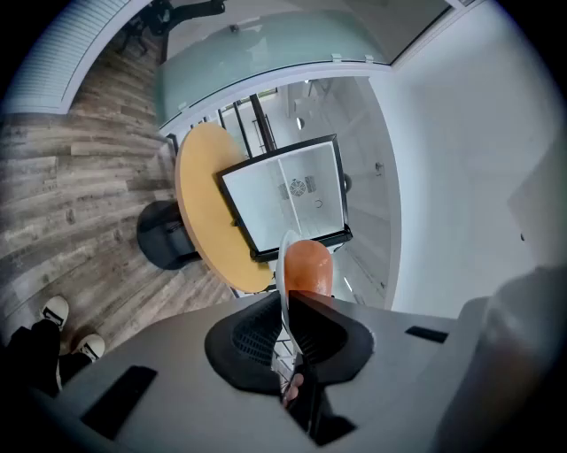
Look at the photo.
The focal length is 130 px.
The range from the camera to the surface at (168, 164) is 90.5 cm.
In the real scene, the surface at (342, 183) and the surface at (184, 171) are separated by 55.0 cm, point to point.
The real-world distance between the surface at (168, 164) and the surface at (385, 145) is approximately 218.0 cm.
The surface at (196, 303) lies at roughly 89.9 cm from the camera.
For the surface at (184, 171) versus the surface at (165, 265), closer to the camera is the surface at (184, 171).
